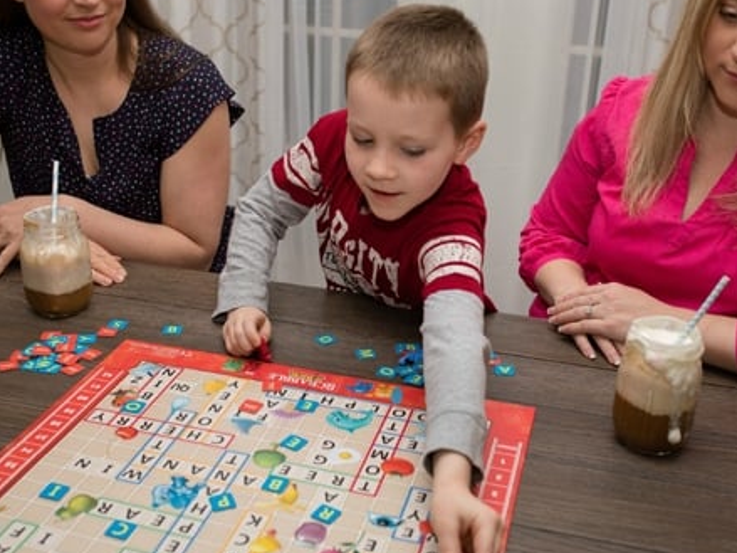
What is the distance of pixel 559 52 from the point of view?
7.52 feet

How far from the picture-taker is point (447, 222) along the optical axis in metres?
1.22

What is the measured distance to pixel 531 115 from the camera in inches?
93.0

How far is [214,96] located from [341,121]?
1.70 ft

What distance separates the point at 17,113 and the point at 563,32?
130 cm

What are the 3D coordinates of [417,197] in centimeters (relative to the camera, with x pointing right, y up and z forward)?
(6, 10, 118)

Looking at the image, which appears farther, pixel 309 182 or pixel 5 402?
pixel 309 182

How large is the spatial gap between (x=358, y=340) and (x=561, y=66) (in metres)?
1.34

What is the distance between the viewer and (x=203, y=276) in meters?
1.39

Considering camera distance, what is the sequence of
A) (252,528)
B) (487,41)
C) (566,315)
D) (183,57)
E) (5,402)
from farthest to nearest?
1. (487,41)
2. (183,57)
3. (566,315)
4. (5,402)
5. (252,528)

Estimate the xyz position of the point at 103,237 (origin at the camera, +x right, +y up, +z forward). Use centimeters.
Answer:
(-46, 7, 159)

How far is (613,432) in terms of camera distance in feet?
3.40

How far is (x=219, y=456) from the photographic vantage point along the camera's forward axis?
969mm

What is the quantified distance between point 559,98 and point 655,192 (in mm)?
973

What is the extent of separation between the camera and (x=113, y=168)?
1.77 metres

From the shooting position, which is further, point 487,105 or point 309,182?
point 487,105

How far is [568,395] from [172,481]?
0.48 m

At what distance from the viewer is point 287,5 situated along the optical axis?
95.9 inches

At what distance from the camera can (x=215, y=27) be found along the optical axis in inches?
96.9

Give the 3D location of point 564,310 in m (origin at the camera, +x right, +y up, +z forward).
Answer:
(0.27, -0.05, 1.27)

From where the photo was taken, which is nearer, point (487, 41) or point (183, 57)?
point (183, 57)

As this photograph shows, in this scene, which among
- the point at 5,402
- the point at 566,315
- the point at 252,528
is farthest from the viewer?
the point at 566,315

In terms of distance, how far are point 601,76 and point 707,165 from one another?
947 millimetres
